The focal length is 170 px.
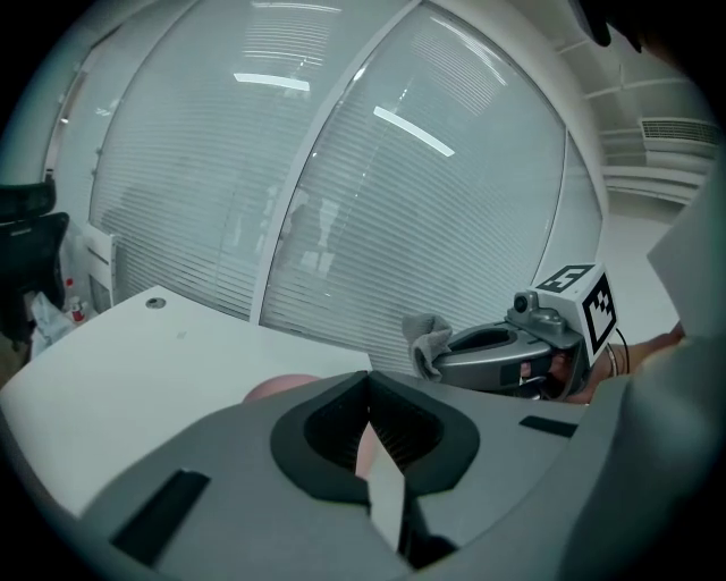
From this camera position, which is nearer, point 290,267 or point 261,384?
point 261,384

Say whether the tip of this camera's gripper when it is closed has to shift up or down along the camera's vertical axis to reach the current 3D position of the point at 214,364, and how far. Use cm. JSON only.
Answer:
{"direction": "down", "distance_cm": 11.2}

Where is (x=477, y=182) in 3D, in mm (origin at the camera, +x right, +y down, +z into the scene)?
(382, -366, 465)

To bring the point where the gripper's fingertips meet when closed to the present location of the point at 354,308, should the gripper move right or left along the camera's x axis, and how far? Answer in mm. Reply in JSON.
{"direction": "left", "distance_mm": 40}

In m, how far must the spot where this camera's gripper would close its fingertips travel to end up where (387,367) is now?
0.591

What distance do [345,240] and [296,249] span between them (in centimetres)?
13.9

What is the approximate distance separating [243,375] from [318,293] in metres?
0.294

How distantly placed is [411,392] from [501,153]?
83.3 centimetres

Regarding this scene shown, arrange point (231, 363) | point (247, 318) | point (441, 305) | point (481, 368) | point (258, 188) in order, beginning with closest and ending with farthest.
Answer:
point (481, 368)
point (231, 363)
point (258, 188)
point (247, 318)
point (441, 305)

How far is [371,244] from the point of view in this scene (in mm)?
484

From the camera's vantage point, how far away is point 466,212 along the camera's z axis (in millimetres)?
495

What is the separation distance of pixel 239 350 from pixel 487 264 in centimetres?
84.4

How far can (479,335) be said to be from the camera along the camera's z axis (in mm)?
157

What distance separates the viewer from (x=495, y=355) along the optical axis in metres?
0.108

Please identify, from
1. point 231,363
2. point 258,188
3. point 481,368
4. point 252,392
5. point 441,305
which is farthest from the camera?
point 441,305

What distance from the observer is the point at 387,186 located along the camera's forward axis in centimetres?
43.7

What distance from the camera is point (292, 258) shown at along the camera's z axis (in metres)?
0.459

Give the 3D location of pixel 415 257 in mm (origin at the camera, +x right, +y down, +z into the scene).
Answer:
(159, -101, 516)

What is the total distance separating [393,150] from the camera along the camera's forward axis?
1.325 ft

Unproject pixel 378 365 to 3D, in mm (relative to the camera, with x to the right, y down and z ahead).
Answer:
(53, 296, 628)

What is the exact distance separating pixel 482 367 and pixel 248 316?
1.938ft

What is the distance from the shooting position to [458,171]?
0.447m

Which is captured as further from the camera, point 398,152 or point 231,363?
point 398,152

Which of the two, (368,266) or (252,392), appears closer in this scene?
(252,392)

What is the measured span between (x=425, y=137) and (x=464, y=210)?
26.1cm

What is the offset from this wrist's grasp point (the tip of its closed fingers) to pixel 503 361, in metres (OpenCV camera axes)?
(0.093, -0.001, -0.010)

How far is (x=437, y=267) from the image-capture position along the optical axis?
0.538 meters
